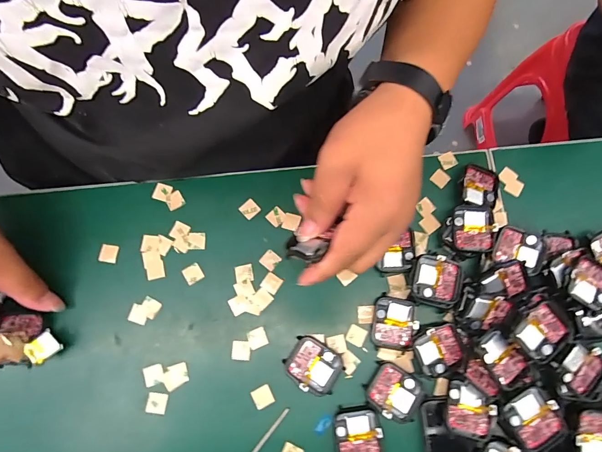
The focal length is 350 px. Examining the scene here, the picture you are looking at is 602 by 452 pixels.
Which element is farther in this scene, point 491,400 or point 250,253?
point 250,253

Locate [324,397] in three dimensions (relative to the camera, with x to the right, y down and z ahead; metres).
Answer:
(0.021, 0.145, 0.298)

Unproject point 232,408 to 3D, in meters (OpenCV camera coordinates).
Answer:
(-0.056, 0.153, 0.306)

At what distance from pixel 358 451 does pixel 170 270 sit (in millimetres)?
224

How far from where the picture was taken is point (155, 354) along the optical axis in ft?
1.060

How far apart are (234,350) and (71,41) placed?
0.813ft

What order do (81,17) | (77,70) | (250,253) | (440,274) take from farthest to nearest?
(250,253)
(440,274)
(77,70)
(81,17)

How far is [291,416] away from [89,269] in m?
0.223

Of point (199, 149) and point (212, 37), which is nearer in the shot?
point (212, 37)

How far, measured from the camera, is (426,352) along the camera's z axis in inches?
11.14

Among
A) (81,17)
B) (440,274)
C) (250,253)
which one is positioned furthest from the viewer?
(250,253)

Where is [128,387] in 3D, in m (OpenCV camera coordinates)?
(-0.145, 0.138, 0.322)

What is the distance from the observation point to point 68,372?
33.7 cm

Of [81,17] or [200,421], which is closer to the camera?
[81,17]

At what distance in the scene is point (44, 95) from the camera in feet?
0.888

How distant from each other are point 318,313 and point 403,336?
0.252ft

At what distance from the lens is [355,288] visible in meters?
0.320

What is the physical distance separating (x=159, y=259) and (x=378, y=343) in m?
0.211

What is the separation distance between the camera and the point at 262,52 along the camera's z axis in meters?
0.242

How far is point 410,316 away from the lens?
0.301 meters

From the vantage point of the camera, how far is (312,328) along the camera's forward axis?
1.029ft

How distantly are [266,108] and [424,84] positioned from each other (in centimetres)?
12.0

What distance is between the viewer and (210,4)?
0.209m
